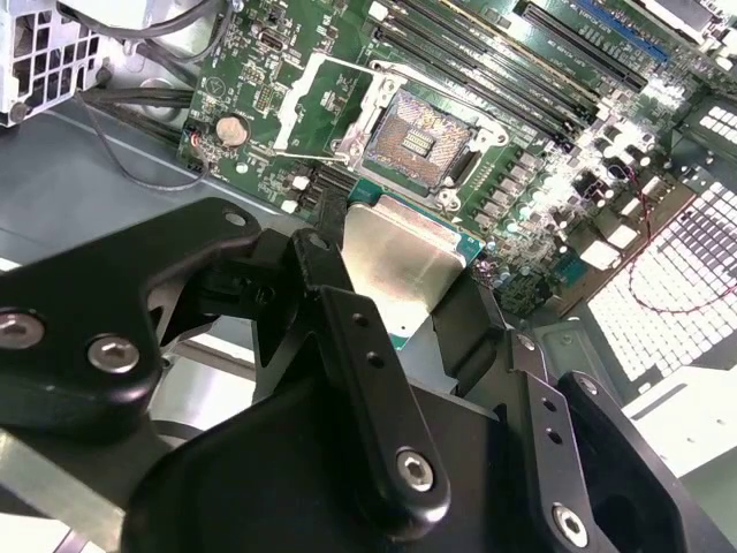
camera to point <589, 202> distance pls
Options: 58 centimetres | 32 centimetres | 18 centimetres | 10 centimetres
32 centimetres
Quick one: point <21, 313> or point <21, 66>, which is farther out from the camera?
Options: point <21, 313> | point <21, 66>
point <21, 66>
Say the depth of point <511, 531>.
Options: 11 centimetres | 7 centimetres
7 centimetres
is point <162, 29> more distant from the lens than point <245, 237>
Options: Yes | No
Yes
